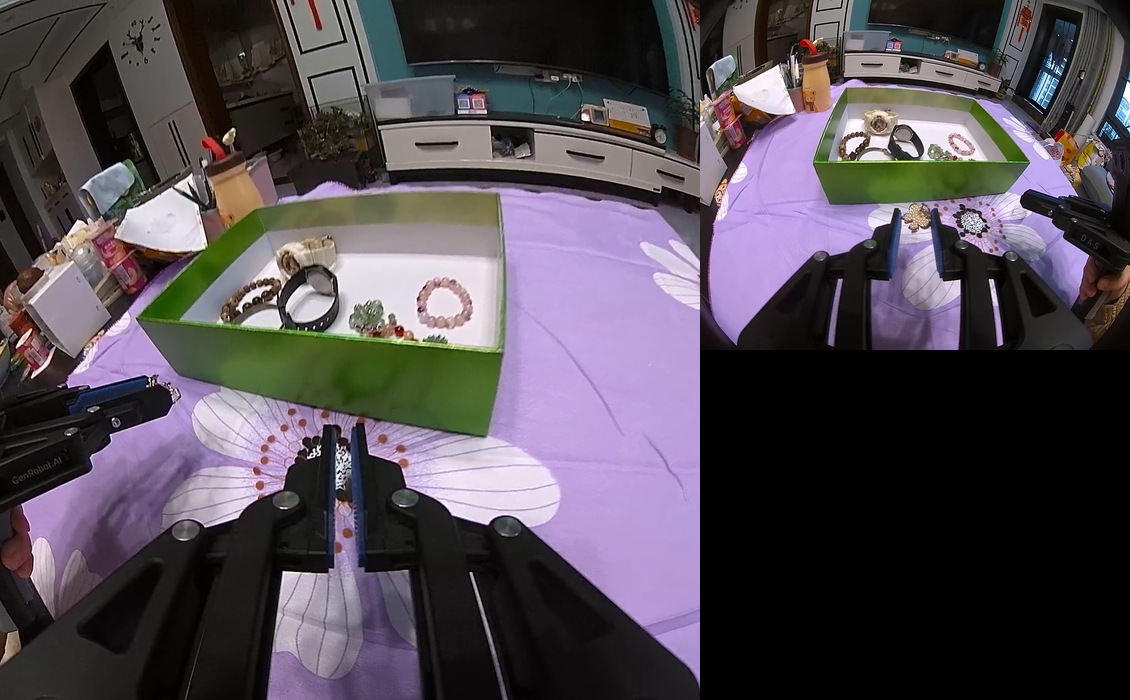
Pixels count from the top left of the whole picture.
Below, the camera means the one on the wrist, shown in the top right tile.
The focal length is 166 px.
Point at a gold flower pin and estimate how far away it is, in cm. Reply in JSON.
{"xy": [915, 217], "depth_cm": 12.2}
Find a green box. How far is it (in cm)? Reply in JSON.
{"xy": [920, 179], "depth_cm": 17.8}
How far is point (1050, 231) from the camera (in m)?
0.210
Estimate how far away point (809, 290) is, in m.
0.043
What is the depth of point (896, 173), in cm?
16.4
